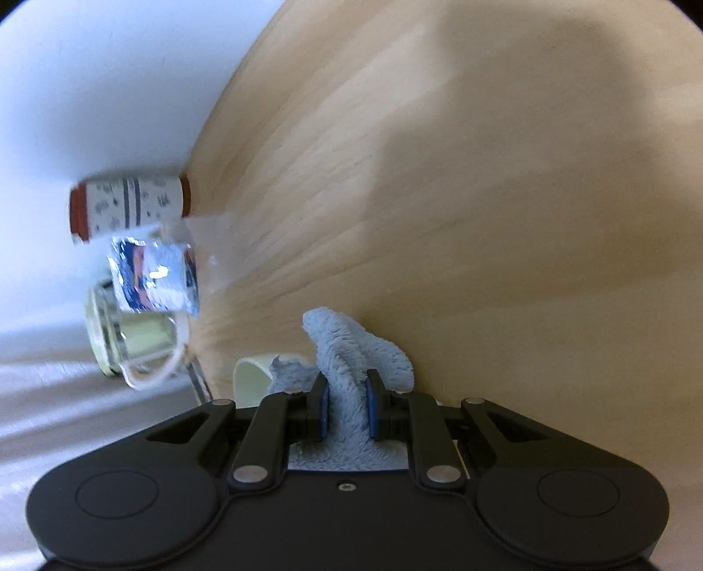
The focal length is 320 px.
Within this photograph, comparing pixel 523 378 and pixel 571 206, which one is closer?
pixel 571 206

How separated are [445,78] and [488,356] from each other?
5.17 inches

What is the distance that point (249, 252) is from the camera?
30.0 cm

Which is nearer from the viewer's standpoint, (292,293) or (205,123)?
(292,293)

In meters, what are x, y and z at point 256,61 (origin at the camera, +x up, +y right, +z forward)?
(0.221, -0.083, 0.225)

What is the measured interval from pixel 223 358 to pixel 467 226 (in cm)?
39.2

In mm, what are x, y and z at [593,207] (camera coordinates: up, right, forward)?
(37, 90, 91)

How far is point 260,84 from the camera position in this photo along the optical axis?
22.8cm

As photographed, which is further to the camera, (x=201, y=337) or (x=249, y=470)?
(x=201, y=337)

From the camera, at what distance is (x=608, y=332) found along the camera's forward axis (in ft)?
0.315

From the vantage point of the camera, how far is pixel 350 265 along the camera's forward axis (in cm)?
19.7

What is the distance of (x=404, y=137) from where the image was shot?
0.146 meters

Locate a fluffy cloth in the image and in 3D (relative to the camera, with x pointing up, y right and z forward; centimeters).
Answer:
(351, 356), at (-2.1, 0.1, 13.7)

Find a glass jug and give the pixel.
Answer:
[132,343]

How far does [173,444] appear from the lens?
61 millimetres

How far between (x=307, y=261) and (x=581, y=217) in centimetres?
17.7

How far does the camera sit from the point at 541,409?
0.123 m

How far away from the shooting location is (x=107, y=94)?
21.0 centimetres

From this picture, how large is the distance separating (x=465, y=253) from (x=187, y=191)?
42.4 centimetres
